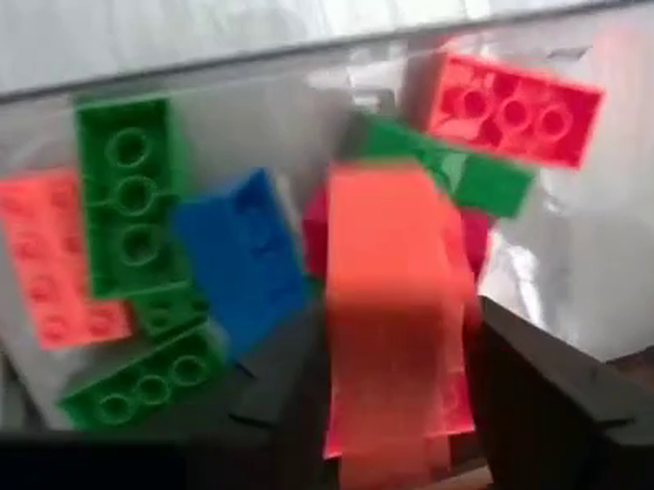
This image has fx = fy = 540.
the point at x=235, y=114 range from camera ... 211 millimeters
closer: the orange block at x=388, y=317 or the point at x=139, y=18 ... The orange block at x=388, y=317
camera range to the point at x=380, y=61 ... 209 millimeters
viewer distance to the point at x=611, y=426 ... 60 millimeters
